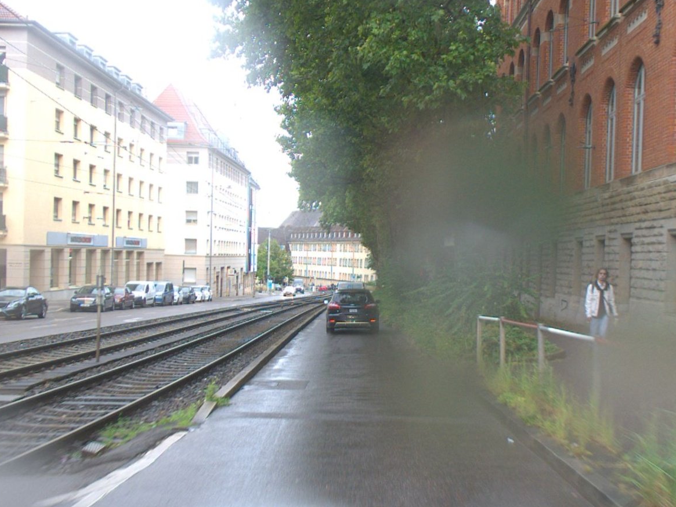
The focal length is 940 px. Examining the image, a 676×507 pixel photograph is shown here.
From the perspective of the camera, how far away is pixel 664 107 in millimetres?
21383

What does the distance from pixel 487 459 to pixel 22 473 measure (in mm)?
4196

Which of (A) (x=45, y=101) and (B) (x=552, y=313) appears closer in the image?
(B) (x=552, y=313)

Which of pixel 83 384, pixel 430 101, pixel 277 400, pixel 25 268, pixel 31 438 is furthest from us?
pixel 25 268

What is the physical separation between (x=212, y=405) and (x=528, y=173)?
1178 inches

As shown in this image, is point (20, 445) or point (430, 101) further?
point (430, 101)

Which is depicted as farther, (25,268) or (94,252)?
(94,252)

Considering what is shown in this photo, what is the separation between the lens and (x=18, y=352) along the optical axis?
2144cm

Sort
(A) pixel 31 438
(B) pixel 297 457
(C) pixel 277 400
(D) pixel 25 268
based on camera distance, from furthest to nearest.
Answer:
(D) pixel 25 268
(C) pixel 277 400
(A) pixel 31 438
(B) pixel 297 457

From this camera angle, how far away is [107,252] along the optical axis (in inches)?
2967

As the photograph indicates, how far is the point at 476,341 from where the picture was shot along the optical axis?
17573 mm

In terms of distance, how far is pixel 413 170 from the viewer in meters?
33.3

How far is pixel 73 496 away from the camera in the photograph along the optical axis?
689 cm

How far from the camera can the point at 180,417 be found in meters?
11.3

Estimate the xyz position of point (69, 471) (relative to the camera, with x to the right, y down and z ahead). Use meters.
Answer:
(-2.47, 1.92, 8.70)

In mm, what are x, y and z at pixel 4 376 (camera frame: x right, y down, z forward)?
(-5706, 2016, 16297)

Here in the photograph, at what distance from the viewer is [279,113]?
45524 mm

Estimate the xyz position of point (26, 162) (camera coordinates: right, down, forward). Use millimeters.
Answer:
(-18484, -5114, 56779)

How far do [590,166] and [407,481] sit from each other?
77.3ft

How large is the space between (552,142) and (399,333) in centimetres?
1007

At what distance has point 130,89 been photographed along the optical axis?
3086 inches

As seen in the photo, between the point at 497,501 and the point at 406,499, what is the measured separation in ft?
2.36

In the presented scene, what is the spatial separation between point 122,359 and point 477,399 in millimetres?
9547
